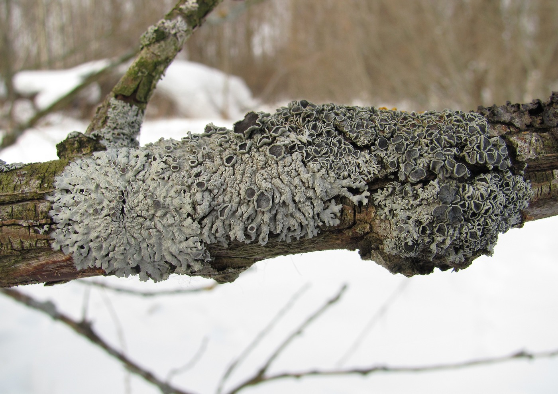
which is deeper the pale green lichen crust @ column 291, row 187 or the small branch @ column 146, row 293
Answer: The farther one is the small branch.
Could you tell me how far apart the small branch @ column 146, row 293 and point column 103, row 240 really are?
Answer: They're about 7.6 centimetres apart.
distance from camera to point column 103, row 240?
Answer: 10.2 centimetres.
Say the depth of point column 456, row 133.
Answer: 10.8 centimetres, roughly.
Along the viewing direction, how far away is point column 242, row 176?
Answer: About 10.6 centimetres from the camera.
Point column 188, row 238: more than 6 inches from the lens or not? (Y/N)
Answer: N
